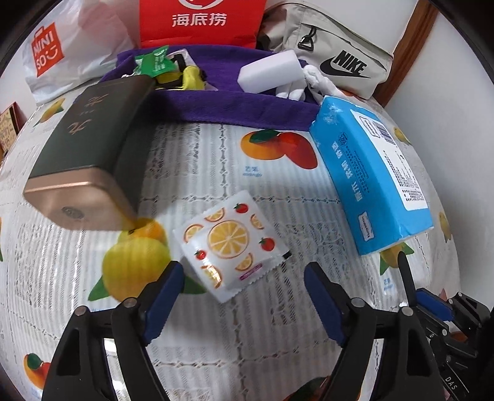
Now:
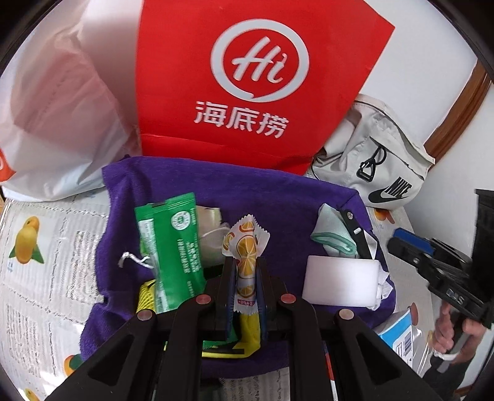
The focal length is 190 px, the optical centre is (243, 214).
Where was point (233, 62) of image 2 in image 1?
out of view
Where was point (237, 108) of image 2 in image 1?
[194, 14]
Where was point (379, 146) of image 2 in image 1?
[311, 28]
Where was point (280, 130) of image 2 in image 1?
[223, 21]
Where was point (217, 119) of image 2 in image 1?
[184, 22]
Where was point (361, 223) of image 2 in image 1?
hidden
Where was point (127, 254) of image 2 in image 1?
[125, 75]
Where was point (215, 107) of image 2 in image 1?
[182, 16]
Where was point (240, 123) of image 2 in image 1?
[198, 22]
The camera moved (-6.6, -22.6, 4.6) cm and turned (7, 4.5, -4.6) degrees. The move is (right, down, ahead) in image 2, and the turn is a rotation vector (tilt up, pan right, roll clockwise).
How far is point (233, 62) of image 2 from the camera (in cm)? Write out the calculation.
Match in image 1: out of view, so can't triangulate
Estimated depth ≈ 12.3 cm
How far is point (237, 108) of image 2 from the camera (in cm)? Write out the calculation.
Match in image 1: (194, 14)
Lens distortion: too large to triangulate
Estimated depth ≈ 16.6 cm
